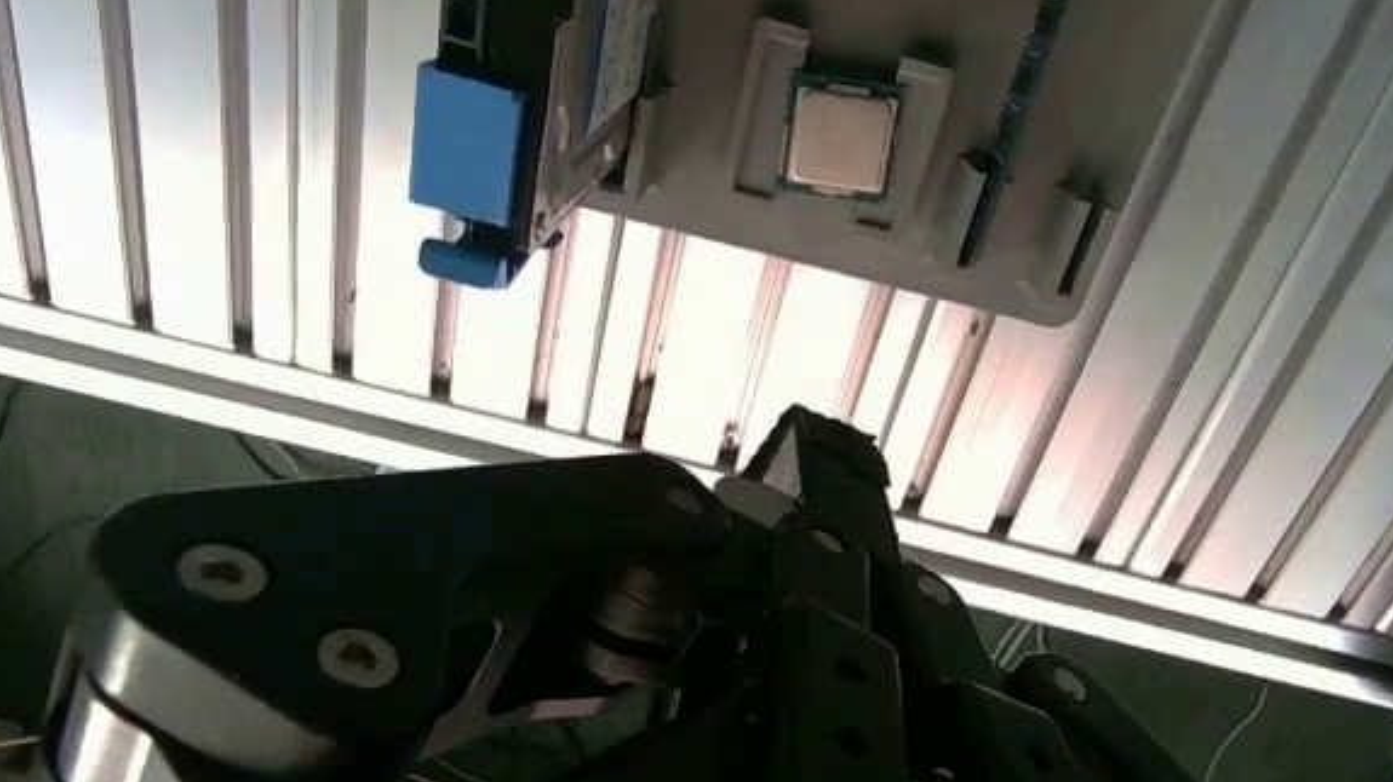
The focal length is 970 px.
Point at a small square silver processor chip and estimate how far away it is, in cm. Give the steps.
Pixel: (841, 122)
Opposite edges: (833, 195), (849, 85)
Size in pixels = sqrt((849 - 833)**2 + (195 - 85)**2) = 111 px
Physical size ~ 3.4 cm
Depth = focal length * physical size / size in pixels = 970 * 3.4 / 111 = 29.7 cm
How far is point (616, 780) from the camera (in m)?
0.08
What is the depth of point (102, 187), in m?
0.35
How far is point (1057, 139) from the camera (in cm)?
32.2
